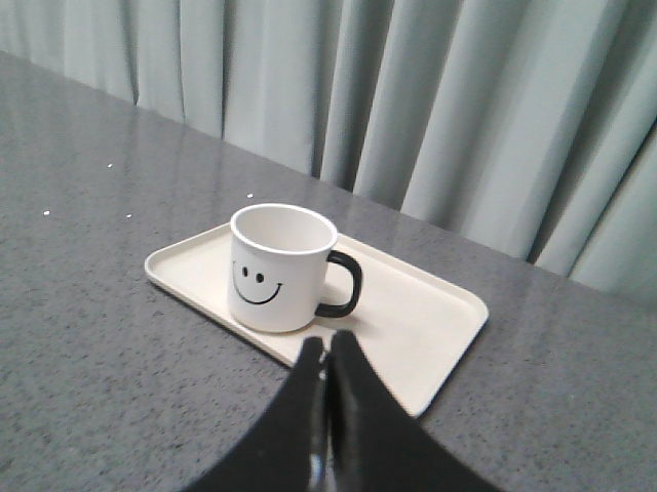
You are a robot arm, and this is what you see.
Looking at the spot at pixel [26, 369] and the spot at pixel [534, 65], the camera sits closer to the spot at pixel [26, 369].
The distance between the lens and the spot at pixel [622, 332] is 55 centimeters.
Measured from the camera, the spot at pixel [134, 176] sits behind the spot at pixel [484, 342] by 21 centimeters.
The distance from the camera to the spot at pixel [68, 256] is 50 centimeters.
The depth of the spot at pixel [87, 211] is 59 centimeters.
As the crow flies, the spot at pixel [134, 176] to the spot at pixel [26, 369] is 37 centimeters.
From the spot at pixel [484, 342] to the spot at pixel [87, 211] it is 46 centimeters.
